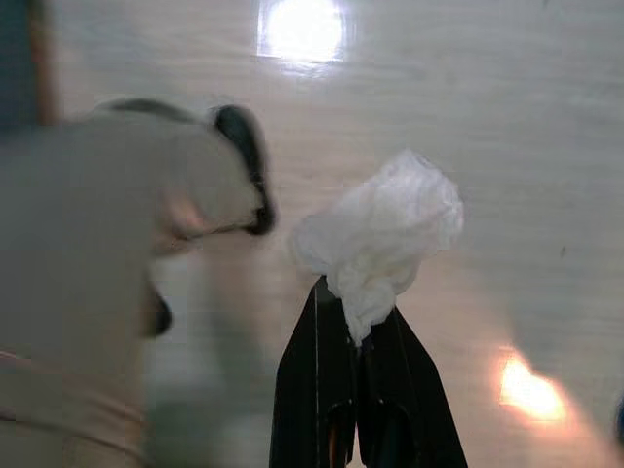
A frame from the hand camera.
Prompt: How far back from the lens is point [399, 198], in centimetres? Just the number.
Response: 9.3

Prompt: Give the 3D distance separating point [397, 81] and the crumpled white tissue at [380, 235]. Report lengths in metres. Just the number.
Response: 0.524

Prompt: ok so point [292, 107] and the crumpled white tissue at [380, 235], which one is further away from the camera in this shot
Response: point [292, 107]

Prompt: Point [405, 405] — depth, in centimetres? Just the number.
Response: 6.6

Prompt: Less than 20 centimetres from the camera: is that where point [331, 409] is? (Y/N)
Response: Y

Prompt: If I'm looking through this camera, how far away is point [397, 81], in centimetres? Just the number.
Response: 55.7

